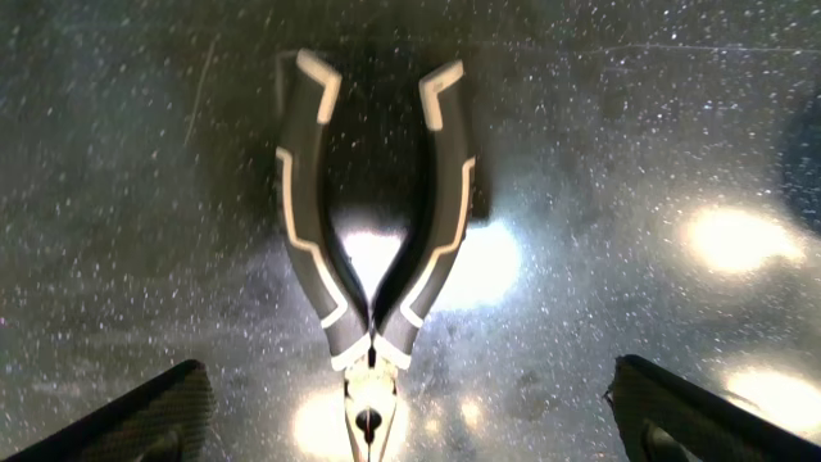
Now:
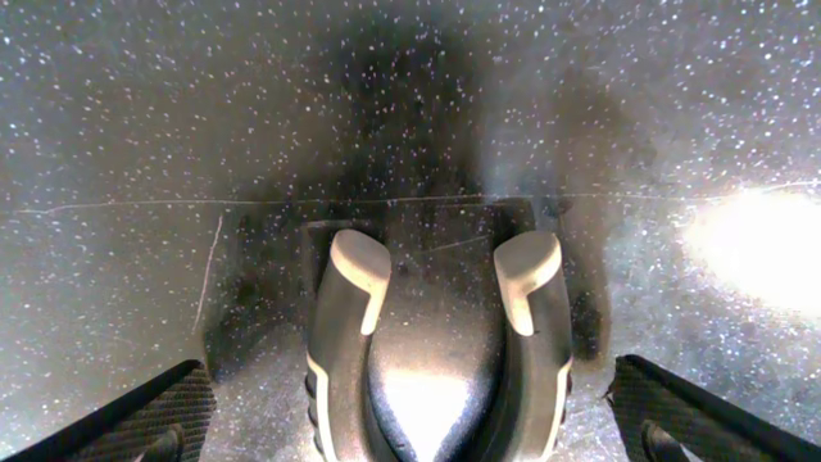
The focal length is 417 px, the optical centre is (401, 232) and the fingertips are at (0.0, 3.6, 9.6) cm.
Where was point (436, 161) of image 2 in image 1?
[377, 7]
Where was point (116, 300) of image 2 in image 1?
[123, 112]
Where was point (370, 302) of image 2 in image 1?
[324, 93]
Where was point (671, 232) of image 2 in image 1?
[550, 79]
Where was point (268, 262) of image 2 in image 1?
[248, 84]
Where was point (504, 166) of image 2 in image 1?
[427, 14]
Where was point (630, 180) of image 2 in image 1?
[518, 33]
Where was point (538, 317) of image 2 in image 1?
[445, 117]
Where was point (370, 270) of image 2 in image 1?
[325, 70]
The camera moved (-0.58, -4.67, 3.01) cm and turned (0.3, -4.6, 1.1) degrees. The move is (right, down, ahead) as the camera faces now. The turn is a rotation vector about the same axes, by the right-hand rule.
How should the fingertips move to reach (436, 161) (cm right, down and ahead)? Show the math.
Match in image 1: (377, 7)
Lens distortion: small
Corrected for the turn = (377, 7) rotated by (-0.3, 4.6, -1.1) degrees = (406, 10)
Shift in y = 10 - 161 = -151 px
Pixels from centre = 10 - 232 = -222 px
Depth = (focal length * move down - pixels from centre * move ahead) / shift = (417 * (-4.67) - (-222) * 3.01) / (-151) = (-1947.39 - (-668.22)) / (-151) = -1279.17 / (-151) = 8.5 cm
Right of the camera = (x - centre x) * depth / focal length = (436 - 401) * 8.5 / 417 = 0.7 cm
Down from the camera = (y - centre y) * depth / focal length = (161 - 232) * 8.5 / 417 = -1.4 cm
From the fingertips = (right, down, depth) - fingertips = (0.7, -1.4, 8.5) - (0.0, 3.6, 9.6) = (0.7, -5.0, -1.1) cm
Between the fingers? no
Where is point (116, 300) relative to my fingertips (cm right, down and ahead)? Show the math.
Match in image 1: (123, 112)
Lens distortion: small
Corrected for the turn = (123, 112) rotated by (-0.3, 4.6, -1.1) degrees = (167, 125)
Shift in y = 125 - 300 = -175 px
Pixels from centre = 125 - 232 = -107 px
Depth = (focal length * move down - pixels from centre * move ahead) / shift = (417 * (-4.67) - (-107) * 3.01) / (-175) = (-1947.39 - (-322.07)) / (-175) = -1625.32 / (-175) = 9.3 cm
Right of the camera = (x - centre x) * depth / focal length = (116 - 401) * 9.3 / 417 = -6.4 cm
Down from the camera = (y - centre y) * depth / focal length = (300 - 232) * 9.3 / 417 = 1.5 cm
From the fingertips = (right, down, depth) - fingertips = (-6.4, 1.5, 9.3) - (0.0, 3.6, 9.6) = (-6.4, -2.1, -0.3) cm
Between the fingers? no
